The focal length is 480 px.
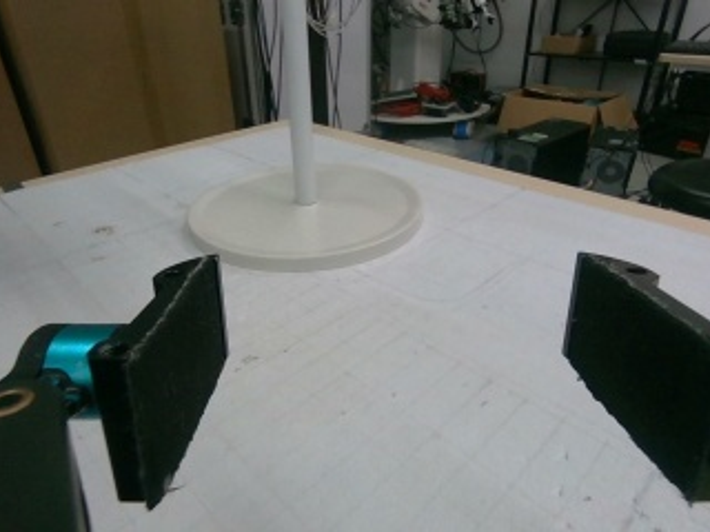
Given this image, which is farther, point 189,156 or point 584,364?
point 189,156

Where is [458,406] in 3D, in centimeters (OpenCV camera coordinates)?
(5.1, 6.9, 23.7)

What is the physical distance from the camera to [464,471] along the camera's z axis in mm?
206

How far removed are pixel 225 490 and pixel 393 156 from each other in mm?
460

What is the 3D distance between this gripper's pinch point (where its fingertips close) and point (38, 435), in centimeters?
7.4

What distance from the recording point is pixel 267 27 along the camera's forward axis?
1389 mm

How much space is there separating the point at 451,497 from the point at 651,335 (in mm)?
143

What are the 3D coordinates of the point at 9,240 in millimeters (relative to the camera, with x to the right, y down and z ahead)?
(-299, -22, 409)

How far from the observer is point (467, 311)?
12.08 inches

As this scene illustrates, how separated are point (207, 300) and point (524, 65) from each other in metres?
3.44

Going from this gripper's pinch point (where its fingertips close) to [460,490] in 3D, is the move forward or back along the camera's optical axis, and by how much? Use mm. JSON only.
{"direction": "forward", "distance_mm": 86}

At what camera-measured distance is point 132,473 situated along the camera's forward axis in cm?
6.7

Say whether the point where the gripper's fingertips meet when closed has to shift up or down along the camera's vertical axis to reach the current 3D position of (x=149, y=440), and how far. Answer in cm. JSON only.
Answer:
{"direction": "down", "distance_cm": 1.7}

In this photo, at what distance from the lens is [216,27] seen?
73.47 inches

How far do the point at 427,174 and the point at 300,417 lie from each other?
360 mm

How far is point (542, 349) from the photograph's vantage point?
0.897 ft

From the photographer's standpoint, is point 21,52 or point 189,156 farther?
point 21,52

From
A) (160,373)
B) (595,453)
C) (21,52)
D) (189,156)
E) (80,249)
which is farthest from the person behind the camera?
(21,52)

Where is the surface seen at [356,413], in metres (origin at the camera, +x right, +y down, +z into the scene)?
(0.001, 0.072, 0.235)

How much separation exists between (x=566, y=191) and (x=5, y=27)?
1.69 m

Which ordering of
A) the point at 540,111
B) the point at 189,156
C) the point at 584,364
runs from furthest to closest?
the point at 540,111 → the point at 189,156 → the point at 584,364

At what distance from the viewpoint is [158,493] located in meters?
0.07

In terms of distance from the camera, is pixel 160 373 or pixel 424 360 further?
pixel 424 360

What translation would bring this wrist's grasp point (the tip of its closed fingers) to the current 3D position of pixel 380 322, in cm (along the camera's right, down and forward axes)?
(0.9, 2.7, 18.5)

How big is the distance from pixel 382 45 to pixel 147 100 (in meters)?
1.75

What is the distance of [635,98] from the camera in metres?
2.87

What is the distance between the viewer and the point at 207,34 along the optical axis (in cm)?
184.7
